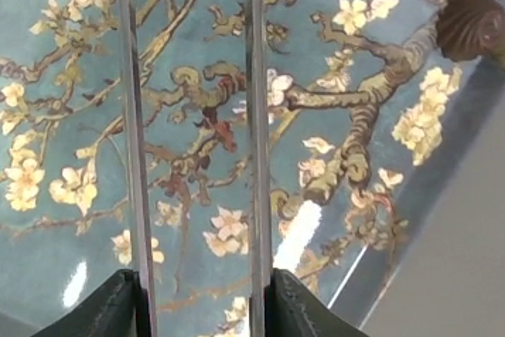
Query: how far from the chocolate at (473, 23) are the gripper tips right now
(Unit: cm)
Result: It's 18.4 cm.
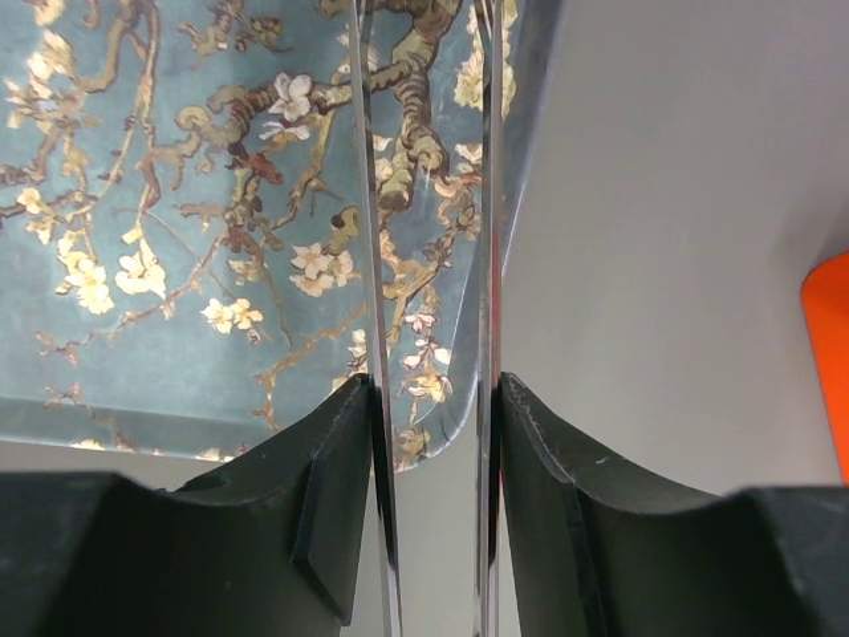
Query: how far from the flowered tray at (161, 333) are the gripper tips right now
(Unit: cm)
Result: It's 14.2 cm.
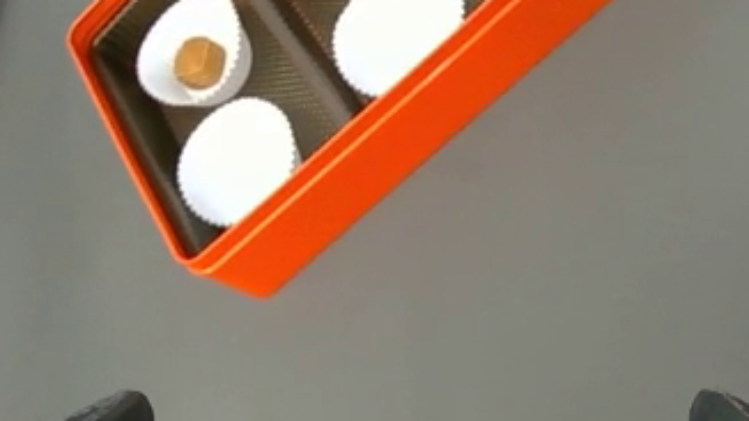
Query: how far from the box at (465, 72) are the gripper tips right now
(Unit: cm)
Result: It's 30.4 cm.
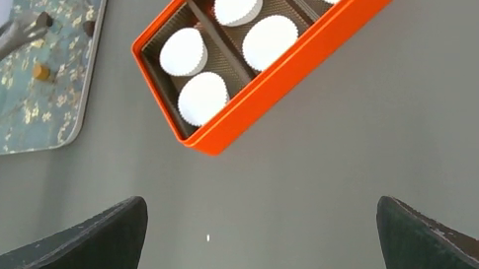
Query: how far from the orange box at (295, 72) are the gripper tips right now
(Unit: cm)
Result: It's 32.2 cm.
